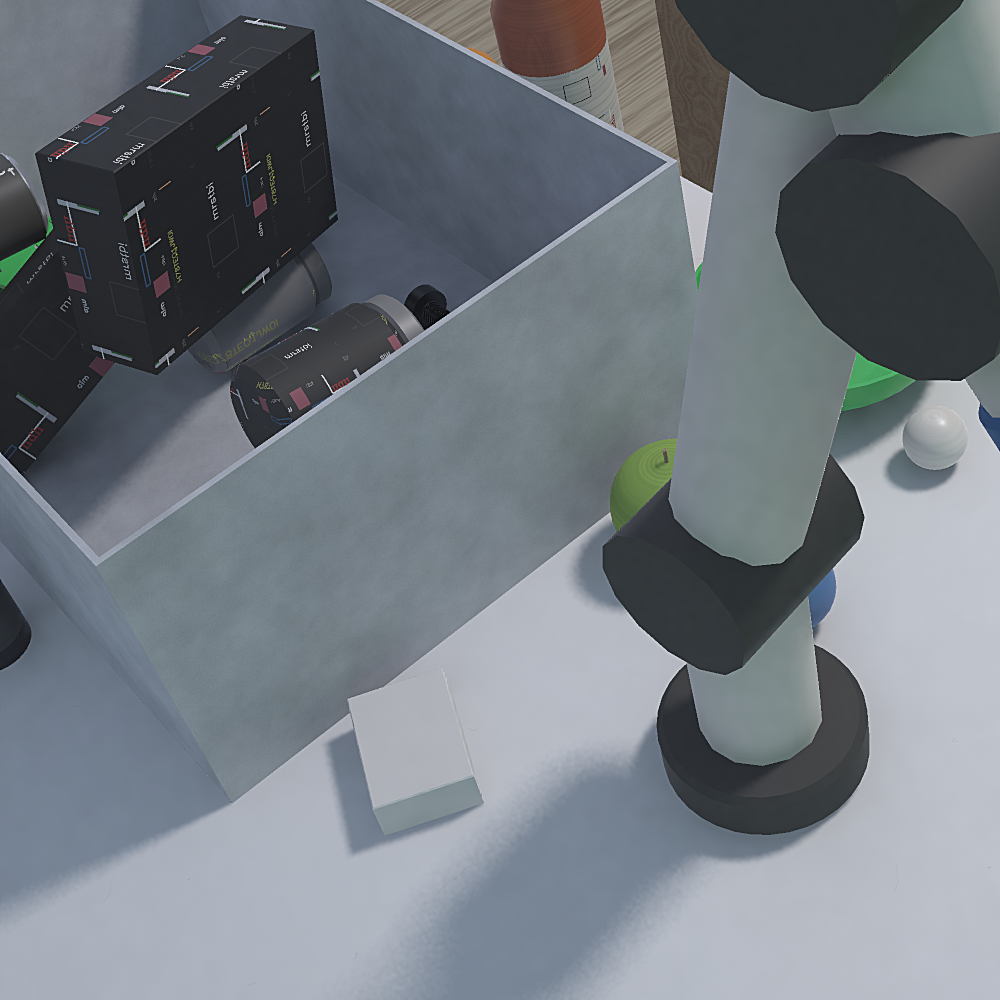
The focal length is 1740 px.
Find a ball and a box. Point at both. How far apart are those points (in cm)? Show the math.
Ball: at (935, 437), depth ≈ 106.7 cm
Box: at (191, 191), depth ≈ 110.9 cm
Gap in the image plane ≈ 48.9 cm
Depth gap = 110.9 − 106.7 = 4.2 cm
Total distance = √(gap in the image plane² + depth gap²) = √(48.9² + 4.2²) = 49.1 cm
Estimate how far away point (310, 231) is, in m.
1.245
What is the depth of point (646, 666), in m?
1.038
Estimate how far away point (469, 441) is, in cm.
100.6
